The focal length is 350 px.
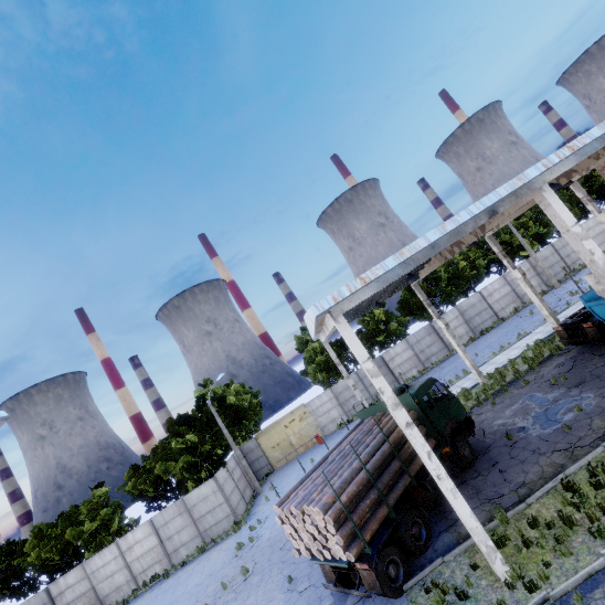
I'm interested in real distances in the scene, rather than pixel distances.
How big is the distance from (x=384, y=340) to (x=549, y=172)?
30219 mm

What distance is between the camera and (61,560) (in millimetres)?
27274

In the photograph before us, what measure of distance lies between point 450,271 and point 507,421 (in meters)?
24.8

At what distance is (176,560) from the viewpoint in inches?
995

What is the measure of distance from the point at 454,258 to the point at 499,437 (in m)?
30.4

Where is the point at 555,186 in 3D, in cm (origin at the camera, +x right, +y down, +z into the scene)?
(944, -432, 1317)

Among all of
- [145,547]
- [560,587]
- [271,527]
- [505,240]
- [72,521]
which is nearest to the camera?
[560,587]

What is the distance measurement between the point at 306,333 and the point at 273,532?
3081 cm

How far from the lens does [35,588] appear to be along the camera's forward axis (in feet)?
100

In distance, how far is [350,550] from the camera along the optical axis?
987cm

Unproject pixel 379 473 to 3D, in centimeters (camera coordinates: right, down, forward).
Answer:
(255, 567, 1170)

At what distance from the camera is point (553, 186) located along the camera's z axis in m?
13.2

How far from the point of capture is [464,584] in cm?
937

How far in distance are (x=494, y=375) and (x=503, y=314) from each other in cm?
1739

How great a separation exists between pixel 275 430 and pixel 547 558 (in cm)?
2816

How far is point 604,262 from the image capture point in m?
9.73

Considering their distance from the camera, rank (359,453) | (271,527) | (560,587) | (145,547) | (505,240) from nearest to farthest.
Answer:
1. (560,587)
2. (359,453)
3. (271,527)
4. (145,547)
5. (505,240)

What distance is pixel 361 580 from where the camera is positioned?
35.9ft

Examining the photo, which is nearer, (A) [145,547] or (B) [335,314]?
(B) [335,314]

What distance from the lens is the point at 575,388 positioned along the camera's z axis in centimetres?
1523

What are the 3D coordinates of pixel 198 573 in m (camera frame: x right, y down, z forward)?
(-6.32, 16.46, 21.40)

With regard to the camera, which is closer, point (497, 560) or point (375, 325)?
point (497, 560)
